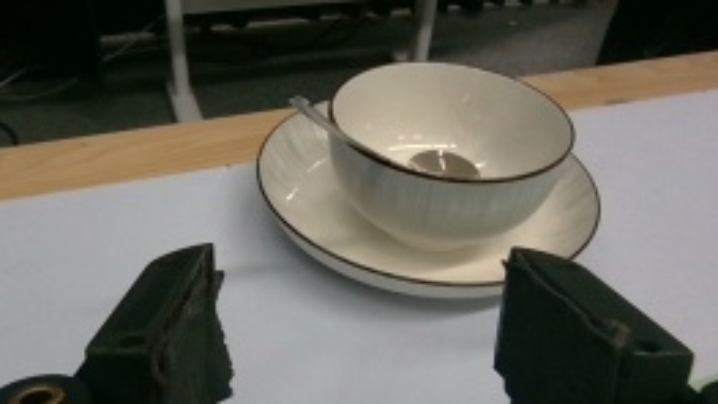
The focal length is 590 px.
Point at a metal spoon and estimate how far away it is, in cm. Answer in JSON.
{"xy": [451, 162], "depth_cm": 32.5}
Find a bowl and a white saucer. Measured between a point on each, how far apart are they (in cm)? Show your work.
Bowl: pixel (413, 107), depth ~ 32.3 cm
White saucer: pixel (337, 236), depth ~ 31.4 cm
Difference in the image plane ~ 8.2 cm
Depth difference = 32.3 - 31.4 = 0.9 cm
Distance = sqrt(difference in the image plane**2 + depth difference**2) = sqrt(8.2**2 + 0.9**2) = 8.2 cm
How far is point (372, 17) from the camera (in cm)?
221.9
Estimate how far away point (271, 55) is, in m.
1.948
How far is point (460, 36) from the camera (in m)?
2.120
